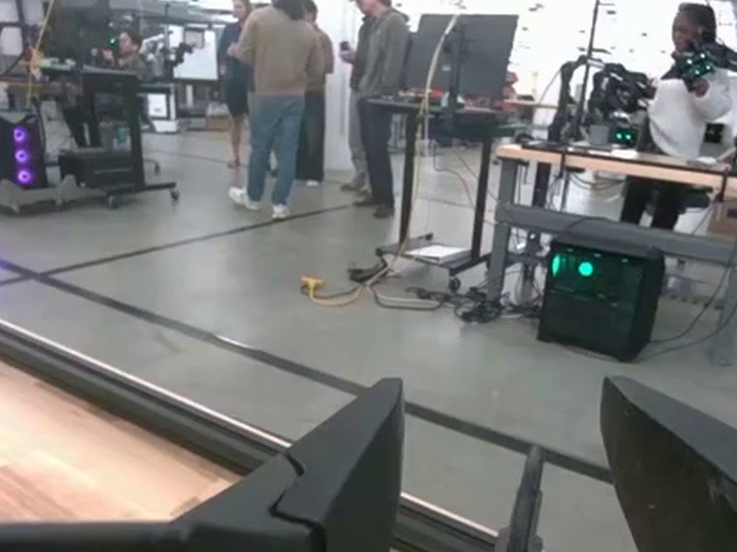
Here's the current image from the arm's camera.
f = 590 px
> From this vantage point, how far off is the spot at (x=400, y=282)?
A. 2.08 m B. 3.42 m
B.
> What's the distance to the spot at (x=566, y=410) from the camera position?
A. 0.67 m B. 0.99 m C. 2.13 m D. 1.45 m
C.
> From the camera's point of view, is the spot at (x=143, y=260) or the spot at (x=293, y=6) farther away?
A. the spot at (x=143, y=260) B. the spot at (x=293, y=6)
B.
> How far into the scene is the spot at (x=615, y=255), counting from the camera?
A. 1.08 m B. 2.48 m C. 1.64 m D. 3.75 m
B.
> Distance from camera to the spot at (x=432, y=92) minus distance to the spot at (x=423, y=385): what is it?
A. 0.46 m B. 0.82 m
B.
